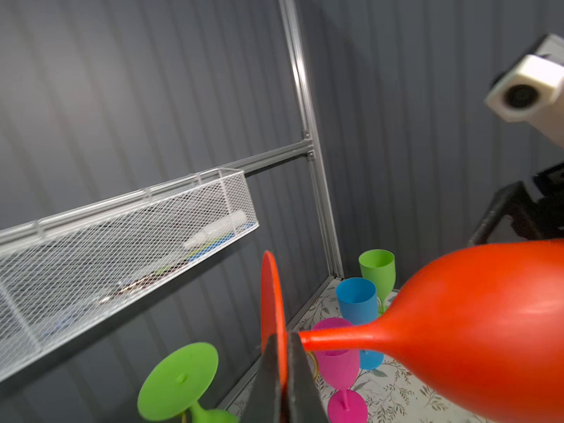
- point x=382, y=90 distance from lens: 60.9 centimetres
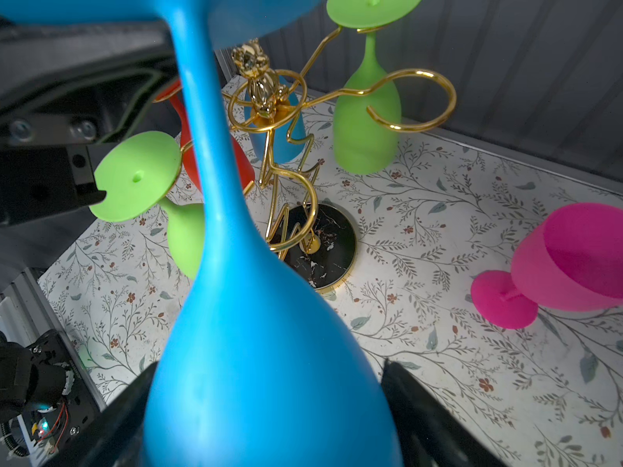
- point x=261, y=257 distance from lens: 6.0 centimetres
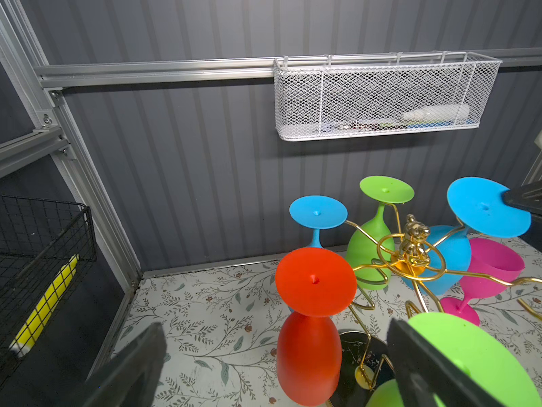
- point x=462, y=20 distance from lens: 45.1 centimetres
